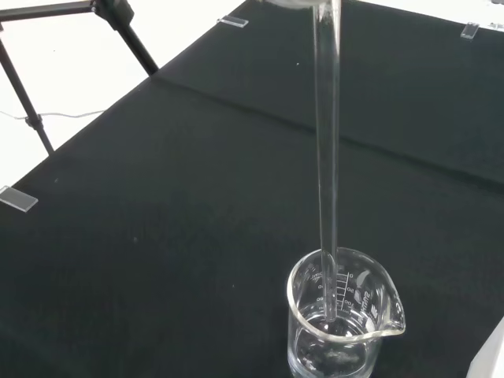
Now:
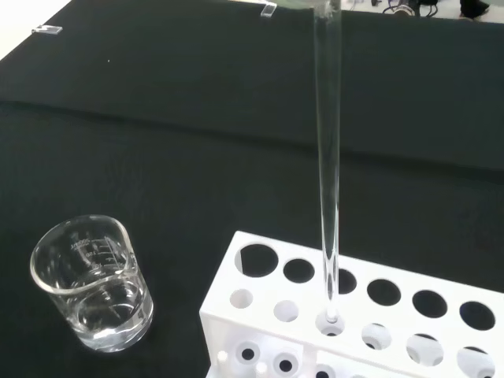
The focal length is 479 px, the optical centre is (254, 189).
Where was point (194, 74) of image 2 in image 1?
[390, 91]
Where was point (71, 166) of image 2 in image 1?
[265, 172]
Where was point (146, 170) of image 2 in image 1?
[346, 191]
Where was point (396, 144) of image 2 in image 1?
out of view
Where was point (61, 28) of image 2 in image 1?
[246, 22]
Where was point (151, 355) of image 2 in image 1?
out of view
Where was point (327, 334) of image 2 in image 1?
out of view
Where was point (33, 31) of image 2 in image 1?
[218, 20]
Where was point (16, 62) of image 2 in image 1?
[204, 51]
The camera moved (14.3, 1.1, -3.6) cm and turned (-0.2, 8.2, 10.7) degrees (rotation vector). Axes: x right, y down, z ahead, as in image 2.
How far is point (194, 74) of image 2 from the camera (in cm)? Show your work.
In image 1: (390, 91)
Lens distortion: small
Corrected for the turn = (390, 91) rotated by (0.2, -8.2, -10.7) degrees = (299, 75)
Parallax in x = 299 - 194 = 105 px
Pixels from centre = 299 - 254 = 45 px
Depth = (focal length * move right - pixels from centre * move ahead) / parallax = (479 * 14.3 - 45 * (-3.6)) / 105 = (6849.7 - (-162)) / 105 = 7011.7 / 105 = 66.8 cm
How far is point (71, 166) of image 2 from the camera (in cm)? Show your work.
In image 1: (265, 172)
Lens distortion: small
Corrected for the turn = (265, 172) rotated by (0.2, -8.2, -10.7) degrees = (193, 175)
Parallax in x = 193 - 71 = 122 px
Pixels from centre = 193 - 254 = -61 px
Depth = (focal length * move right - pixels from centre * move ahead) / parallax = (479 * 14.3 - (-61) * (-3.6)) / 122 = (6849.7 - 219.6) / 122 = 6630.1 / 122 = 54.3 cm
